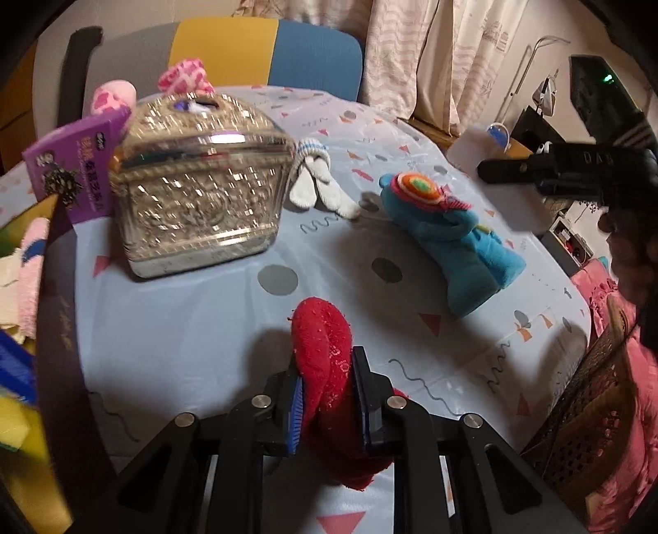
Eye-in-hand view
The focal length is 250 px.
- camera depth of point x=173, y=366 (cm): 12
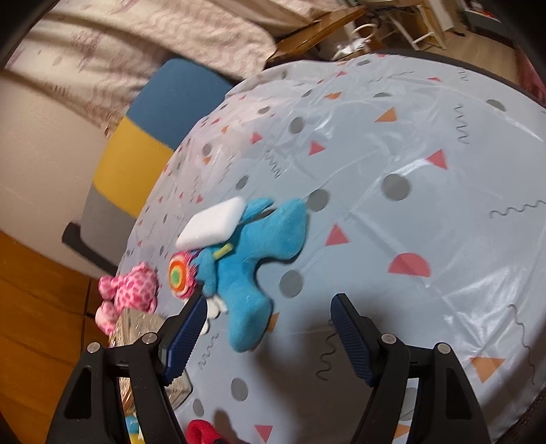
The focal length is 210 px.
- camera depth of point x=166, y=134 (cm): 72
